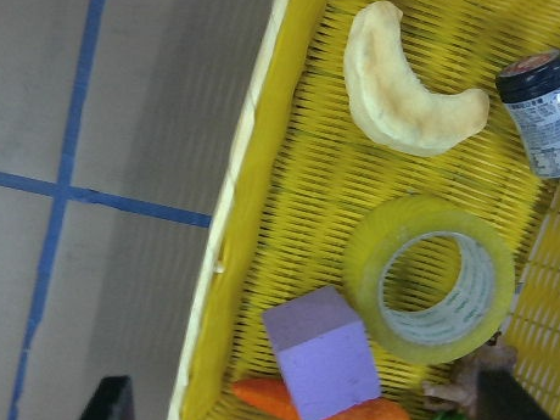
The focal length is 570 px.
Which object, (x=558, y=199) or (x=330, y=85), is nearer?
(x=330, y=85)

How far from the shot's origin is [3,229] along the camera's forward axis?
40.2 cm

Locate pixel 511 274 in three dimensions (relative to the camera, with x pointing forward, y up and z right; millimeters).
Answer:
(401, -45, 161)

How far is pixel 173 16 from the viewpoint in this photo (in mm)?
381

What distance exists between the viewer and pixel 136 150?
40.0 cm

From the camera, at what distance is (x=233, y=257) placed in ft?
1.234

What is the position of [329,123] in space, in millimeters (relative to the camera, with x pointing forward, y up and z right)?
(408, 63, 36)

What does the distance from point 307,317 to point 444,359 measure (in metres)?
0.102

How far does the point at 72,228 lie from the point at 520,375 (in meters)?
0.360

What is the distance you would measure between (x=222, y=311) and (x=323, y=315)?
0.070 m

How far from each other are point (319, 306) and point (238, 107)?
0.504 ft

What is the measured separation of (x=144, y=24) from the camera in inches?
14.94

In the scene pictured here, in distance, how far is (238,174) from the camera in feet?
1.124

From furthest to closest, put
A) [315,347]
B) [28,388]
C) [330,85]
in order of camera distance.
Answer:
1. [28,388]
2. [330,85]
3. [315,347]

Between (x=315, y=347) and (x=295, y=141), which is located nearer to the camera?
(x=315, y=347)

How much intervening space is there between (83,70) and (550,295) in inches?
15.05

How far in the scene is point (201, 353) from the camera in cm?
37.6

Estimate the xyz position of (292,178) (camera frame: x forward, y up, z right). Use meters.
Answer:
(0.414, 0.023, 0.009)

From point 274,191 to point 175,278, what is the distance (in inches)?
3.93

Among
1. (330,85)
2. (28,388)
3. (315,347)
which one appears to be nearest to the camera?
(315,347)

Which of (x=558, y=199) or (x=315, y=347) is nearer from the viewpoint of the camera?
(x=315, y=347)

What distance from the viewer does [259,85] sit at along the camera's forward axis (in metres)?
0.334

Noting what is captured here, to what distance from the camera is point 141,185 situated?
40.7 centimetres
